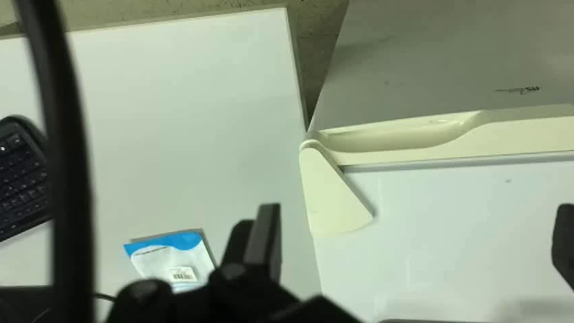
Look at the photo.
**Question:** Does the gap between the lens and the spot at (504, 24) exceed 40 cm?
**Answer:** yes

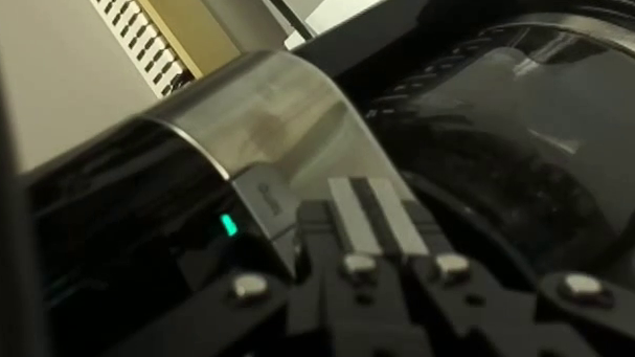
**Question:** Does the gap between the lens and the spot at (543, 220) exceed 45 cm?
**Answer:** no

